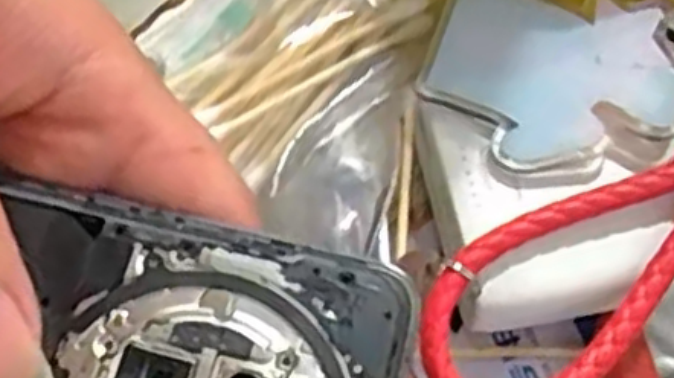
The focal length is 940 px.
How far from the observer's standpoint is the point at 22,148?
0.18 m

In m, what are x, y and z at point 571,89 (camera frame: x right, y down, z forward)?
(0.054, -0.023, 0.215)

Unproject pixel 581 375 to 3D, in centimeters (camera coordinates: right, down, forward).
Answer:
(5.1, 3.9, 19.7)

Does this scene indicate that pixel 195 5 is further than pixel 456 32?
Yes

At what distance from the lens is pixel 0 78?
0.544 feet

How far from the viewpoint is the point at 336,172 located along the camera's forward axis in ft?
0.75

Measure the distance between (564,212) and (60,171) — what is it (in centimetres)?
10.6

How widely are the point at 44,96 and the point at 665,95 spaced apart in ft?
0.45

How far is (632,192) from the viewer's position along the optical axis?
207 mm

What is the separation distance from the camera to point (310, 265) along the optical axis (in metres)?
0.17

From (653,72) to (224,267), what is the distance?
0.371 feet

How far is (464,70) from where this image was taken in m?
0.22

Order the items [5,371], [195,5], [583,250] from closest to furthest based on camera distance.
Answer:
[5,371], [583,250], [195,5]

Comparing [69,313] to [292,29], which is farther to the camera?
[292,29]

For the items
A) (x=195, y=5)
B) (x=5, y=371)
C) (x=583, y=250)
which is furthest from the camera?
(x=195, y=5)

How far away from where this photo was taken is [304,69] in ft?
0.74

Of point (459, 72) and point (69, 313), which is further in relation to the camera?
point (459, 72)

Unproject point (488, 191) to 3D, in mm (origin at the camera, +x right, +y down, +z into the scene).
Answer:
(35, 0, 213)

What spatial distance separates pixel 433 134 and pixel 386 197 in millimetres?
19

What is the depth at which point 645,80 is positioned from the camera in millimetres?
217

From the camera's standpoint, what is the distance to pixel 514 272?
205 millimetres

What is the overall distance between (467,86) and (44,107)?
0.313ft

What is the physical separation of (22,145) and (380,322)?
0.245 feet
